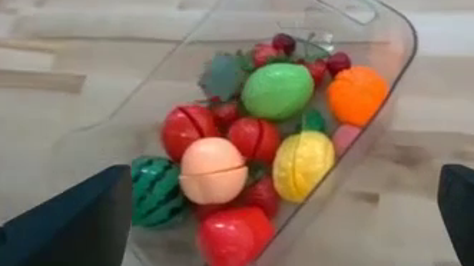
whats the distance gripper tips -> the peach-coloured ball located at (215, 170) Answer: It measures 24.2 centimeters.
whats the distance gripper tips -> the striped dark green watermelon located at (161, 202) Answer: It measures 28.2 centimeters.
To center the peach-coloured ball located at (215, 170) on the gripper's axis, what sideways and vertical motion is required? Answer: Aligning the claw with the peach-coloured ball located at (215, 170) in the tool frame takes 4.1 centimeters left and 11.1 centimeters down.
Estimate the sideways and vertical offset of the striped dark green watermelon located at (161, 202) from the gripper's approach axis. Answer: The gripper should go 8.7 centimeters left and 14.7 centimeters down.
